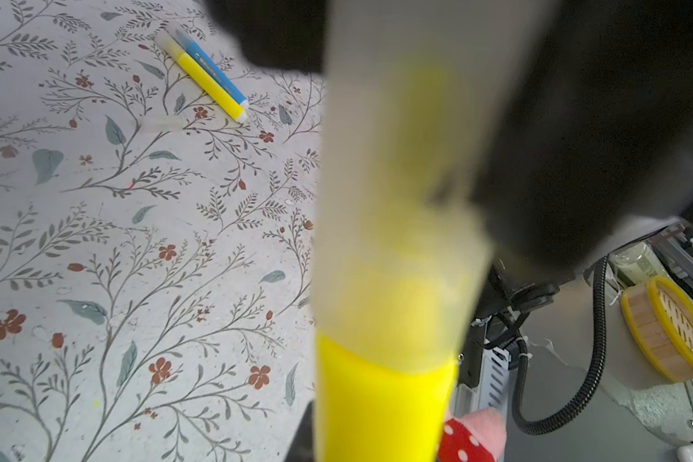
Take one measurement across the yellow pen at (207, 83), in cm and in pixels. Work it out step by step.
Actual size ≈ 13.1 cm
Edges: (156, 33), (245, 120)
Size in the image = √((245 − 156)² + (120 − 33)²) = 124 px
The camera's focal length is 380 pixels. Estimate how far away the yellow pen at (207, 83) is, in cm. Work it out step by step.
Depth = focal length × actual size ÷ size in the image = 380 × 13.1 ÷ 124 = 40.1 cm
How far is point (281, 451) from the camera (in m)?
0.281
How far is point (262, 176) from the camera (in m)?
0.399
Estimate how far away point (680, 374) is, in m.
0.637
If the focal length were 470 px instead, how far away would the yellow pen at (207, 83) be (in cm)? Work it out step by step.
Depth = focal length × actual size ÷ size in the image = 470 × 13.1 ÷ 124 = 49.7 cm
